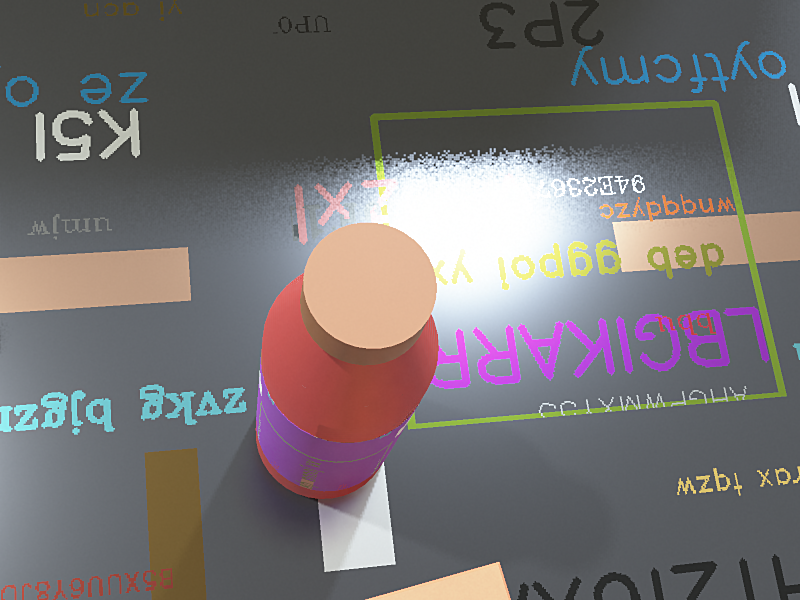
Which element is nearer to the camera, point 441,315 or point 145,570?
point 145,570

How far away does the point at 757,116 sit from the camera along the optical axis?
1.500ft

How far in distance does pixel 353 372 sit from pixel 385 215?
160mm

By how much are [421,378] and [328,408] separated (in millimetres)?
25

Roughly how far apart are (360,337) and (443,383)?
15.5cm

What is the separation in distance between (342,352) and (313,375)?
0.02 meters

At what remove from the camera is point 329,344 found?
255mm

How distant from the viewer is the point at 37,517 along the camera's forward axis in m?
0.37

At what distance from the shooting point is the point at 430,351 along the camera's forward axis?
0.29 metres

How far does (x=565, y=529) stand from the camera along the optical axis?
0.39 meters

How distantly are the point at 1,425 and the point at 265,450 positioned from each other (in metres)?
0.09

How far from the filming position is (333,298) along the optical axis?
0.25m

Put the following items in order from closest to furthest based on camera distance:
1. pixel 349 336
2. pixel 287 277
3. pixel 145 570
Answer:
pixel 349 336 < pixel 145 570 < pixel 287 277

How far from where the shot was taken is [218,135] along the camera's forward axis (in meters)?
0.42

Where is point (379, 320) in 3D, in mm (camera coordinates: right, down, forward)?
(-5, 5, 252)

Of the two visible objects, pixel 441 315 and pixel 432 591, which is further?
pixel 441 315

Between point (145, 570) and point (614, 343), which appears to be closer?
point (145, 570)

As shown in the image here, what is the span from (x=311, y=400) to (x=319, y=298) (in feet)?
0.13

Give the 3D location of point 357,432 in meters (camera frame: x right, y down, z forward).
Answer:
(-0.011, 0.034, 0.291)

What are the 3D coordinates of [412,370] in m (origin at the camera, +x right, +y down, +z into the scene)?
(0.003, 0.017, 0.279)

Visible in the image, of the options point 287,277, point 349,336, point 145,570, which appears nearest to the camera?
point 349,336

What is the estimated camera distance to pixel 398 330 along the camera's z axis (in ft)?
0.83

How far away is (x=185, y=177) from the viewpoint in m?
0.41
